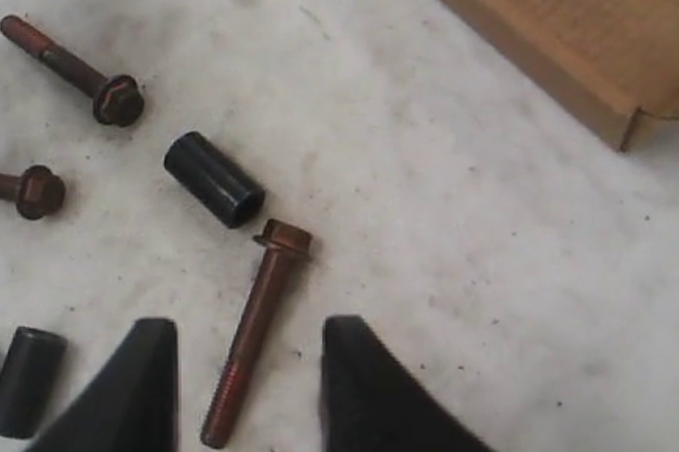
the sleeve seen at (x=215, y=179) max extent (cm): 3.7
the sleeve seen at (x=215, y=179) range from camera (cm): 25.0
the sleeve seen at (x=215, y=179) grip opening (cm): 1.7
